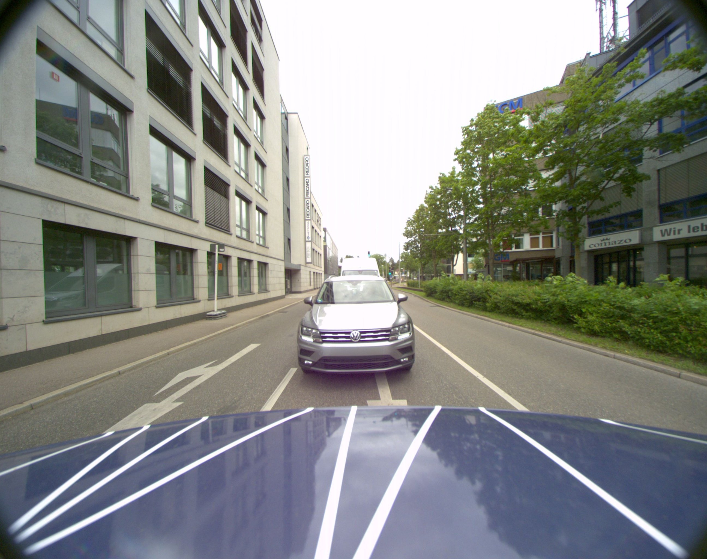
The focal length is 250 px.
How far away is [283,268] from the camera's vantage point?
21.1 m

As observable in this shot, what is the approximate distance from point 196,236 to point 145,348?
4.89 metres

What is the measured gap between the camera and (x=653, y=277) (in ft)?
42.0

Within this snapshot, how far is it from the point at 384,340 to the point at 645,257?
1800 cm

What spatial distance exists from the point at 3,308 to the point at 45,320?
84cm

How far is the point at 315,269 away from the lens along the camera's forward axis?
125 feet

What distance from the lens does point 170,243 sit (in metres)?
8.26

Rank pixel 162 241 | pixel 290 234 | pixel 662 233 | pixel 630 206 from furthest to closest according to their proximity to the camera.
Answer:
pixel 290 234
pixel 630 206
pixel 662 233
pixel 162 241

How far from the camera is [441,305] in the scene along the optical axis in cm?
1470

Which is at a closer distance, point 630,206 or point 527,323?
point 527,323

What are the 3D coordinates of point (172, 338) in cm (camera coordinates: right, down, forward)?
(-540, 166, 733)

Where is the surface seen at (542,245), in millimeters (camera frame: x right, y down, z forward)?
(20350, -3947, 26935)

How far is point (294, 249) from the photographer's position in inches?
1120

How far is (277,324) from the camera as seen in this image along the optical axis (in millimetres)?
10085

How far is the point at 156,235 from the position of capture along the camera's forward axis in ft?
25.2

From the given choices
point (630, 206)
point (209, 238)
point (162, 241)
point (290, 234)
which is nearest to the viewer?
point (162, 241)

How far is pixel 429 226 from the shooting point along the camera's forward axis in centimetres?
3400

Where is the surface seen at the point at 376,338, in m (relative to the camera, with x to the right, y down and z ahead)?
(0.29, 0.77, 3.37)

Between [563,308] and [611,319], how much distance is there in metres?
1.03

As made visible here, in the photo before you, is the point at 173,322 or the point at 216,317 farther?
the point at 216,317

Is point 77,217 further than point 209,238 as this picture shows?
No

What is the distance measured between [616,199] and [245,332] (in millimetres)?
21082

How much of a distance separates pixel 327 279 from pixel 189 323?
47.5 metres
